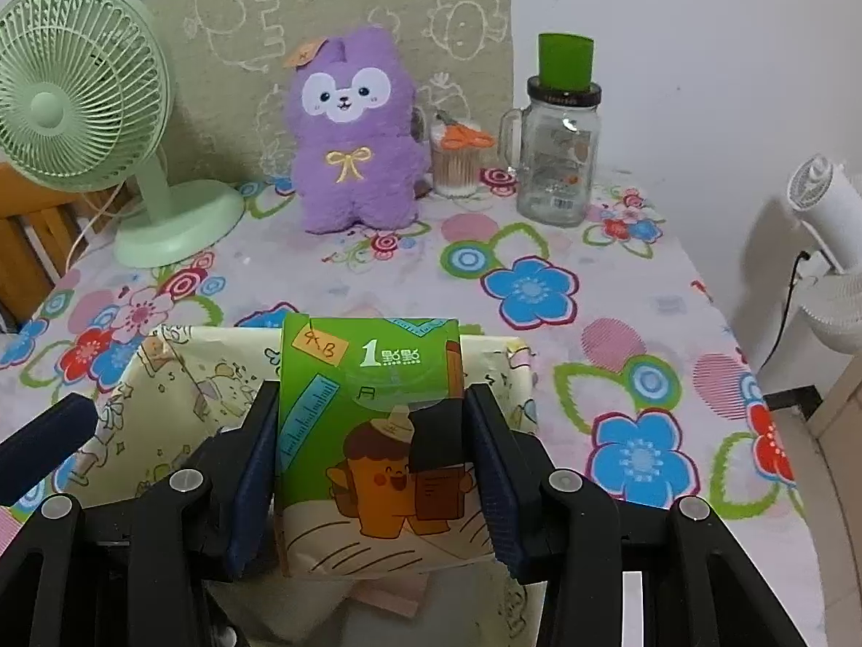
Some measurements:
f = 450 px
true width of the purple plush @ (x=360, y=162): 120mm
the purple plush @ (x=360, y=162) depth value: 421mm
